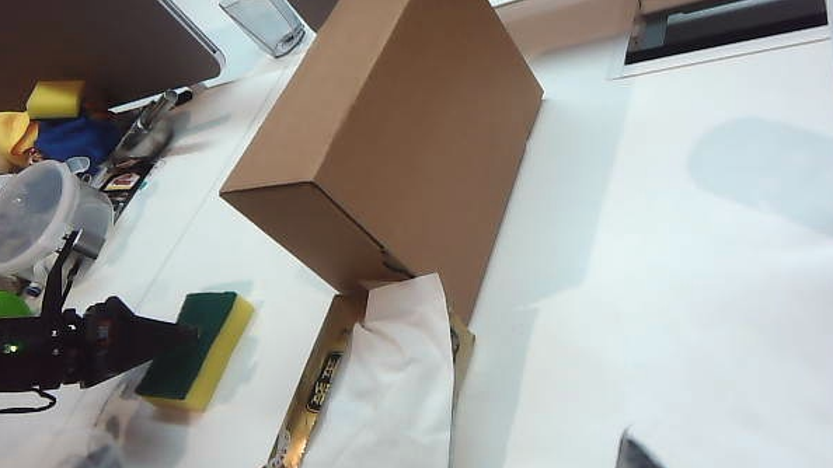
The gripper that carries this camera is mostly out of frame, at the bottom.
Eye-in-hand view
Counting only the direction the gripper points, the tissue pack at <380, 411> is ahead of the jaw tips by 19.4 centimetres.
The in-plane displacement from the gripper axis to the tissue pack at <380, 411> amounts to 2.4 centimetres left and 22.4 centimetres down.
